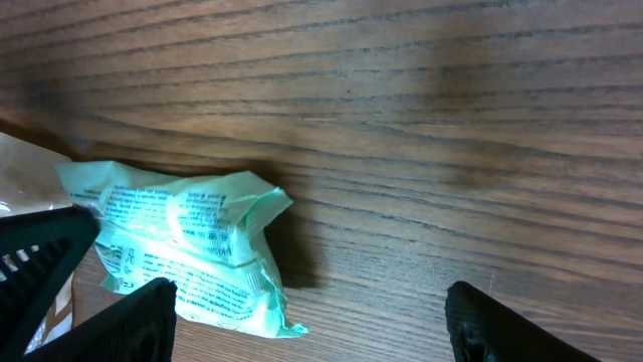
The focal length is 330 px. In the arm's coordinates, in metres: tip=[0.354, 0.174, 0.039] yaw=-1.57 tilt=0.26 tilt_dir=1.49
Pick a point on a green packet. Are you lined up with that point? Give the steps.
Green packet: at (184, 224)
Spot straight below the gripper: (348, 219)
Offset right in the image ≈ -0.063 m
Offset up in the image ≈ 0.001 m
Image right, in the arm's axes = (cos(yaw), sin(yaw)) = (cos(-1.57), sin(-1.57)) = (0.001, -1.000)
Image up, in the arm's axes = (-sin(yaw), cos(yaw)) = (1.000, 0.001)
Move = offset right · image right + offset up · image up = -0.063 · (0.001, -1.000) + 0.001 · (1.000, 0.001) = (0.001, 0.063) m
New position = tip + move = (0.354, 0.174) + (0.001, 0.063) = (0.355, 0.237) m
Length of the move = √(0.001² + 0.063²) = 0.063 m
Lined up (within 0.02 m)? 0.063 ≥ 0.02, so no
